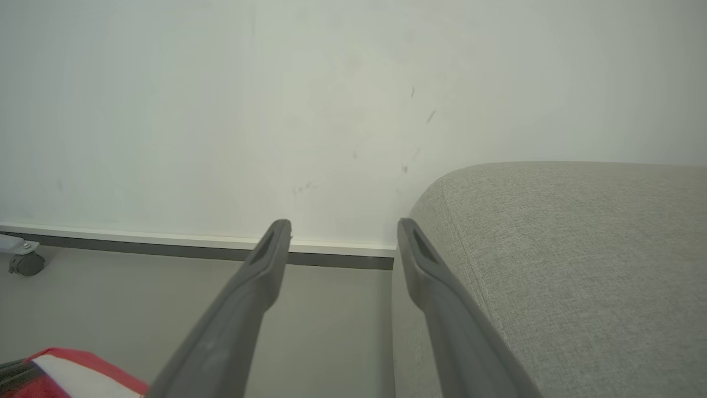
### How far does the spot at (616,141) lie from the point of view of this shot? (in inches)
15.8in

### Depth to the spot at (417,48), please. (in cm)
36.6cm

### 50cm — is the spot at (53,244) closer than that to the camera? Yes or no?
no

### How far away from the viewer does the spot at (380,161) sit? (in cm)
46.7cm

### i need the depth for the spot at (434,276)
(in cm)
7.7cm

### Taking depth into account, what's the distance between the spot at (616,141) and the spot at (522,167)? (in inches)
10.5in

